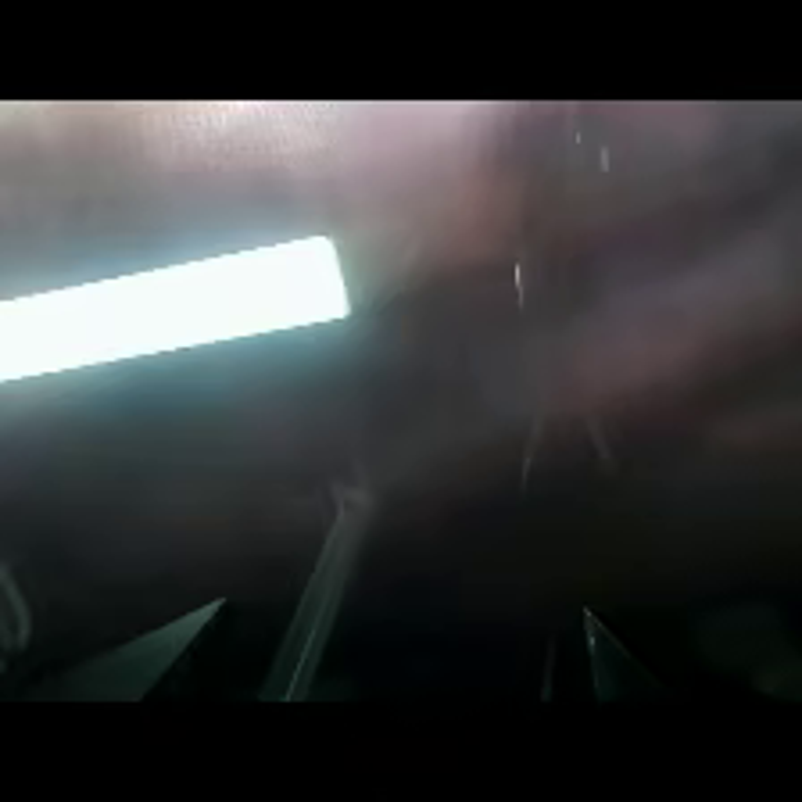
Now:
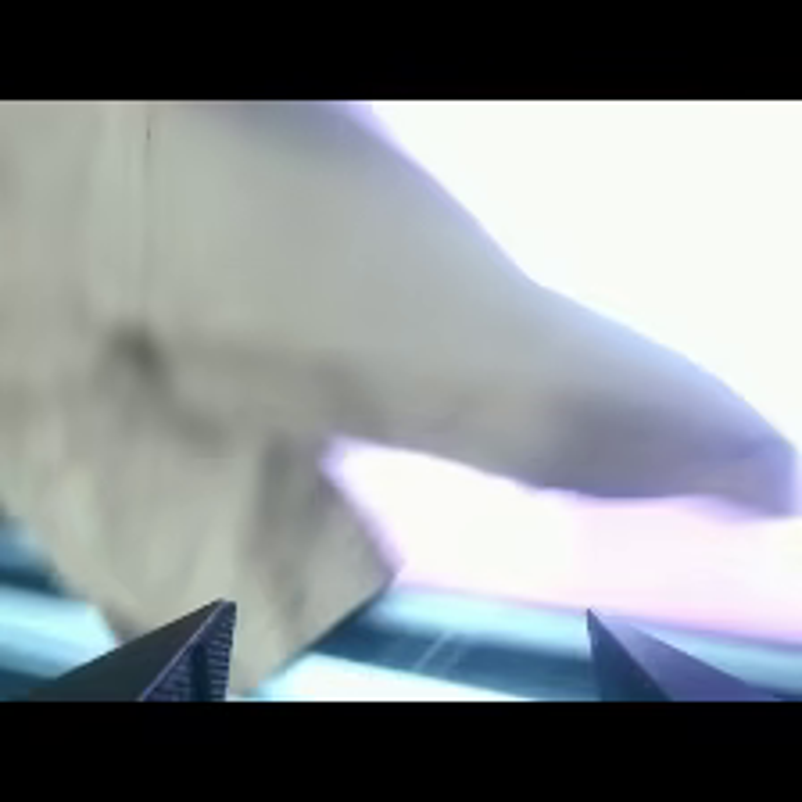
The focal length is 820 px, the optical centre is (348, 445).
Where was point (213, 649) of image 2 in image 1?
on the gripper
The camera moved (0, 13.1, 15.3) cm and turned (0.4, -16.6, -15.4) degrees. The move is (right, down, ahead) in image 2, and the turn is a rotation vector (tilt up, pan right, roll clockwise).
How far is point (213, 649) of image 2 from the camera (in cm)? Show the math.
Match in image 1: it moves with the camera, so can't triangulate
Depth by eye: about 17.7 cm
